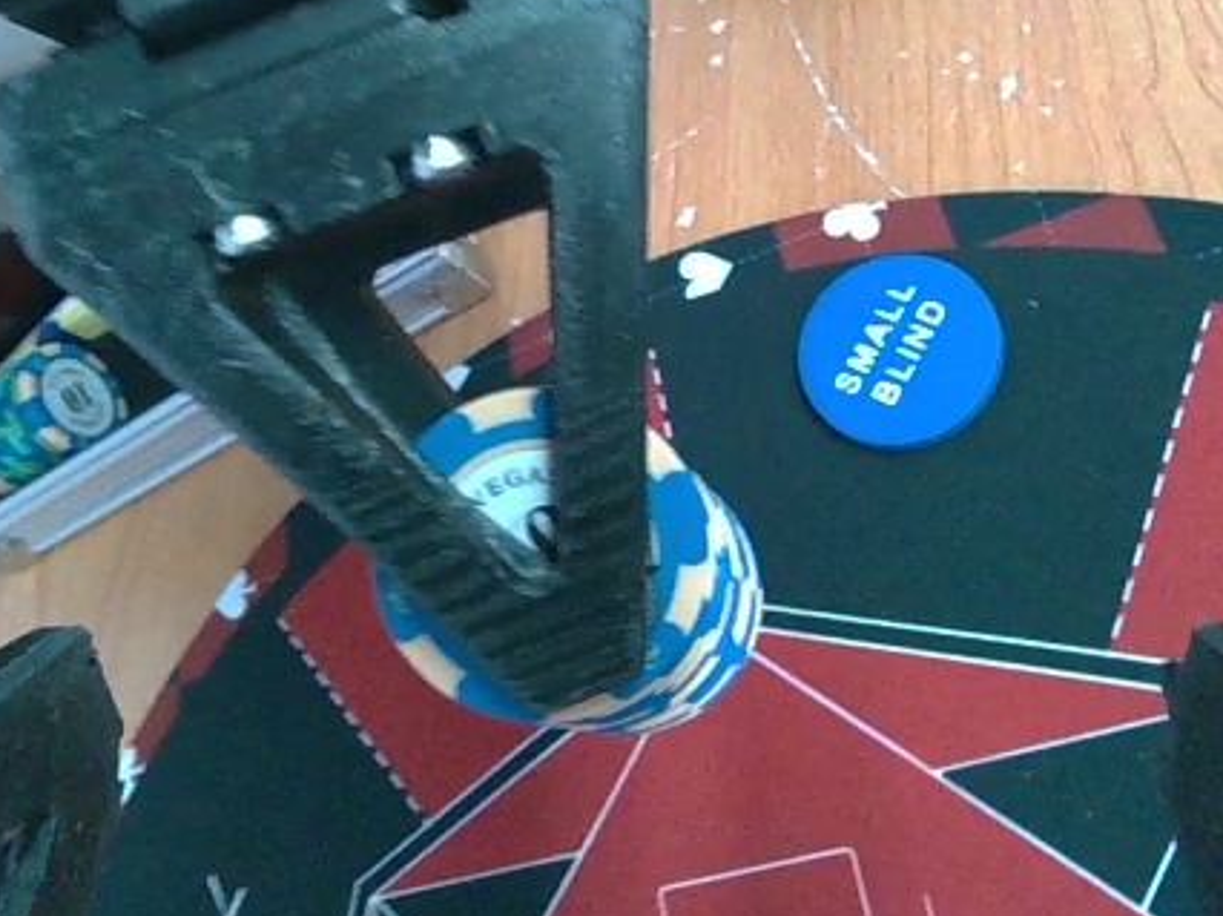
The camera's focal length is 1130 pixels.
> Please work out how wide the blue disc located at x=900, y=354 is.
Around 0.048 meters across.
